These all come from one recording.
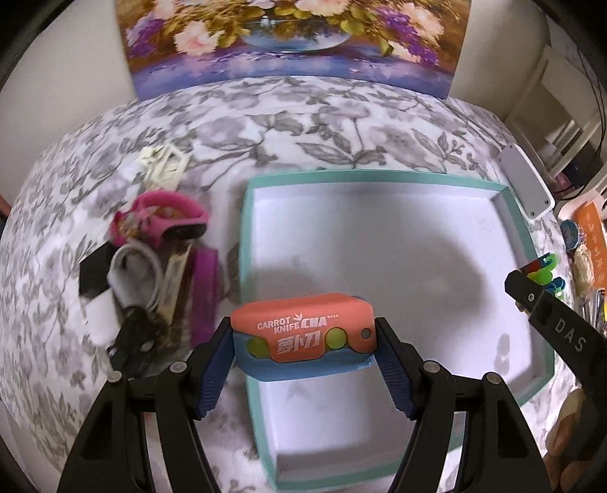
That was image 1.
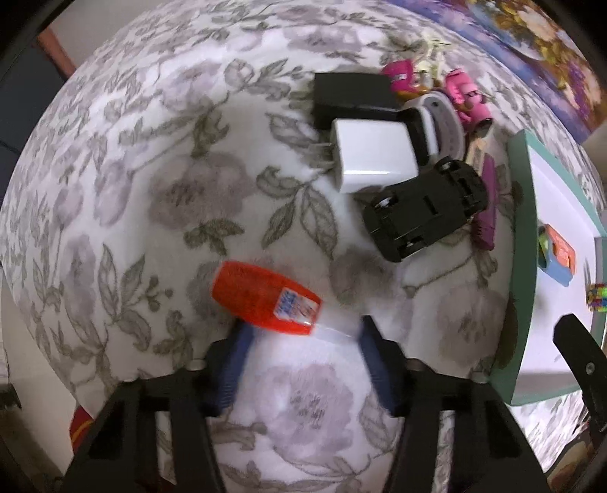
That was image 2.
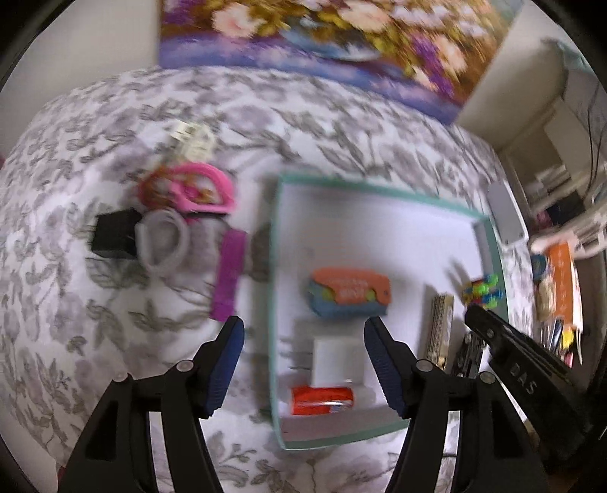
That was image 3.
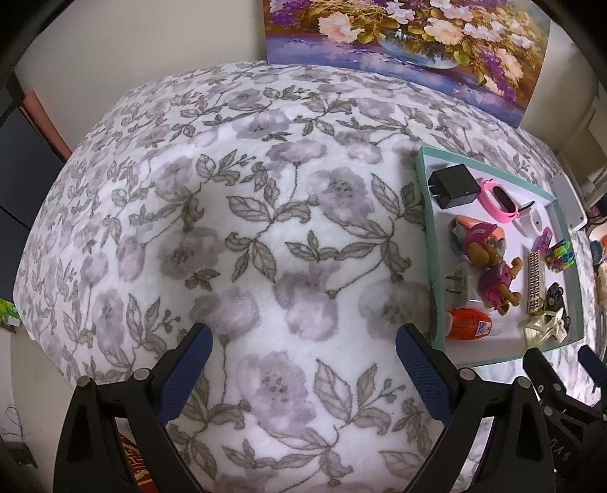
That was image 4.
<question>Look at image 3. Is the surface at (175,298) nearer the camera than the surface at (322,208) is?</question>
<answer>Yes.</answer>
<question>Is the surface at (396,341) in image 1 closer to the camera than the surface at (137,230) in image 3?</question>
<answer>Yes.</answer>
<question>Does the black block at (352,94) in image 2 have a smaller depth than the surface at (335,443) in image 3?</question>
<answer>Yes.</answer>
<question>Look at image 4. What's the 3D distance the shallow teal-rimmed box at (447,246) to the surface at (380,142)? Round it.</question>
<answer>Roughly 0.16 meters.</answer>
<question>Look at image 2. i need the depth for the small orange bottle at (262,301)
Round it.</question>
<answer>Roughly 0.10 meters.</answer>
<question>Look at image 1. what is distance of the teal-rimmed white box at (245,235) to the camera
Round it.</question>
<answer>Roughly 0.16 meters.</answer>
